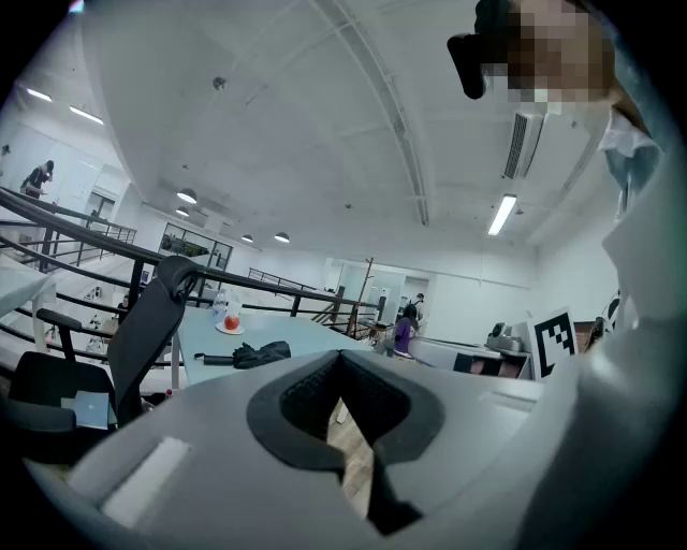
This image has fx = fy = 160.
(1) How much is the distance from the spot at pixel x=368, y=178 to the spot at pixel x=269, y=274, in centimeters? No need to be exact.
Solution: 442 cm
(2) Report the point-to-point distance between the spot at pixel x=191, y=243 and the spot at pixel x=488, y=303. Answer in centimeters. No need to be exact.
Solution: 928 cm
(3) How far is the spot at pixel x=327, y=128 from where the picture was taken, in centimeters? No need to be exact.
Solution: 219 cm
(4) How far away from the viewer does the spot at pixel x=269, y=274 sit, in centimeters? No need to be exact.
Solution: 554 cm
